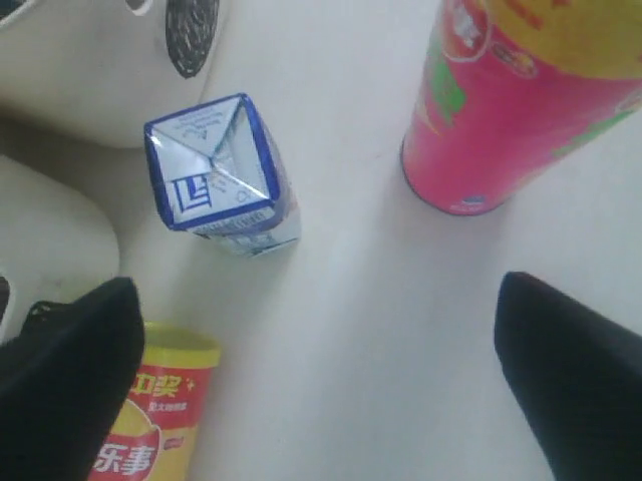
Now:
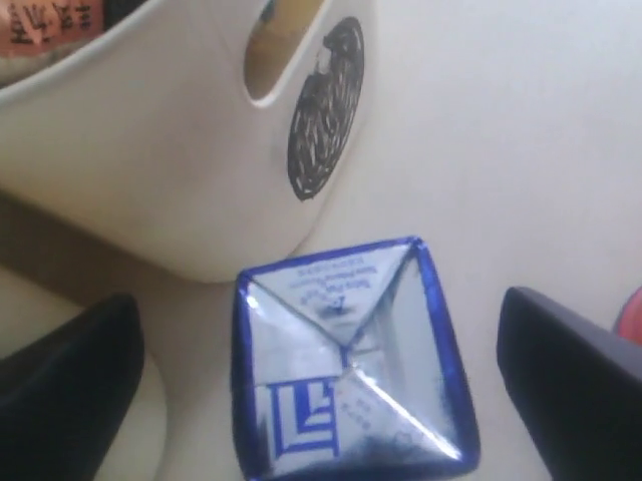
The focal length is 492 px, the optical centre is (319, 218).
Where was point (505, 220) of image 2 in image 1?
[336, 80]
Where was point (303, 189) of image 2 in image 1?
[185, 69]
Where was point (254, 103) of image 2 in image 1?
[134, 12]
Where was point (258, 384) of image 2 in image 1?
[166, 181]
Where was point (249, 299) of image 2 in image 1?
[153, 138]
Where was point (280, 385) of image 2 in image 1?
[178, 180]
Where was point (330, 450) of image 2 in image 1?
[207, 205]
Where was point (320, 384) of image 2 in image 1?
[199, 177]
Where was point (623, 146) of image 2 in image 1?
[414, 16]
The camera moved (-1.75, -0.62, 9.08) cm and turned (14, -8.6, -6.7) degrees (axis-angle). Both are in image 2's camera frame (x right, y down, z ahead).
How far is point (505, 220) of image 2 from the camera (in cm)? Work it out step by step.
Same point in image 1: (336, 80)
Lens distortion: small
Without the rotation = (336, 80) rotated by (-14, 8.6, 6.7) degrees = (418, 209)
Disparity in x = 418 - 505 = -87 px
Pixels from centre = 418 - 319 = 99 px
Depth = (focal length * move right - pixels from centre * move ahead) / disparity = (492 * (-1.75) - 99 * 9.08) / (-87) = (-861 - 898.92) / (-87) = -1759.92 / (-87) = 20.2 cm
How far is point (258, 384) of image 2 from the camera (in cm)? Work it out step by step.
Same point in image 1: (166, 181)
Lens distortion: small
Without the rotation = (166, 181) rotated by (-14, 8.6, 6.7) degrees = (241, 288)
Disparity in y = 288 - 384 = -96 px
Pixels from centre = 288 - 218 = 70 px
Depth = (focal length * move down - pixels from centre * move ahead) / disparity = (492 * (-0.62) - 70 * 9.08) / (-96) = (-305.04 - 635.6) / (-96) = -940.64 / (-96) = 9.8 cm
